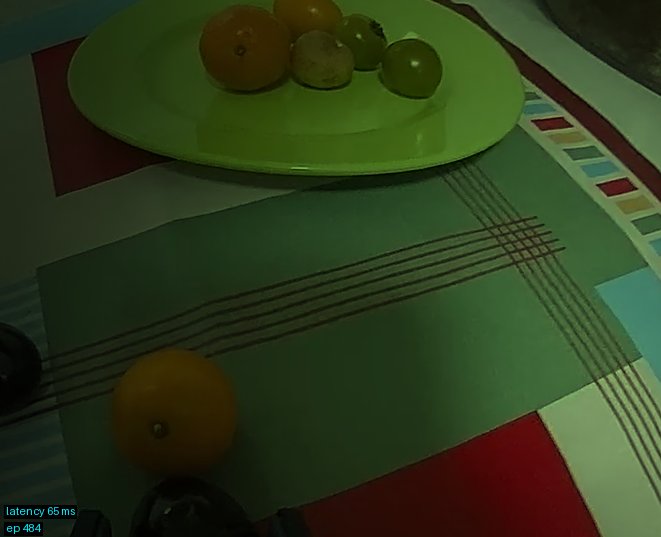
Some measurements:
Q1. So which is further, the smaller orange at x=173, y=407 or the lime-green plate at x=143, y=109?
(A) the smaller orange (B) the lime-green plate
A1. B

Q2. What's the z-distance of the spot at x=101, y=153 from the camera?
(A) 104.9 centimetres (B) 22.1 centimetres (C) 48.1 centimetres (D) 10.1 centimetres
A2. B

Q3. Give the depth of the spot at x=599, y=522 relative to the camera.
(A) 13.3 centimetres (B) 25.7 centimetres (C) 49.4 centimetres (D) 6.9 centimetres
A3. A

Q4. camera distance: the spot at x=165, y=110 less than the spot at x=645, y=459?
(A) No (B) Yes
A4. A

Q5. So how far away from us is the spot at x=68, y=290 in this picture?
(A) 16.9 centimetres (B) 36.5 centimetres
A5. A

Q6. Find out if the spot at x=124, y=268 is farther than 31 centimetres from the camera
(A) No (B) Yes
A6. A

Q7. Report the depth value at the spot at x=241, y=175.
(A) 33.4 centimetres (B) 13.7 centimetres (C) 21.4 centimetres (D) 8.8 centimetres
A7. C

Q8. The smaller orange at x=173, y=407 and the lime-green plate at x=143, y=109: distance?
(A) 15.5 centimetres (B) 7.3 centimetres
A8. A

